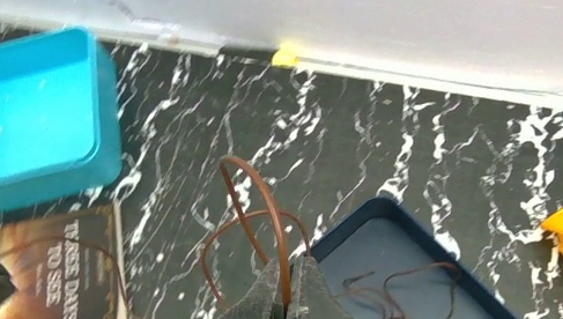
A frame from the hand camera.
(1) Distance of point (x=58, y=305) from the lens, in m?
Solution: 0.500 meters or so.
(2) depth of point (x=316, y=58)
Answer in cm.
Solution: That's 60.4 centimeters.
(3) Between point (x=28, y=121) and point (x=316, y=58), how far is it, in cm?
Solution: approx 35.5 centimeters
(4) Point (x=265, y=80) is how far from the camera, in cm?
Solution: Close to 60.4 centimeters.
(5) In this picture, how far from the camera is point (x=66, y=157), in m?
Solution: It's 0.596 meters away.
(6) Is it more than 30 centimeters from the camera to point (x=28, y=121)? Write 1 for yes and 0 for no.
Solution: 1
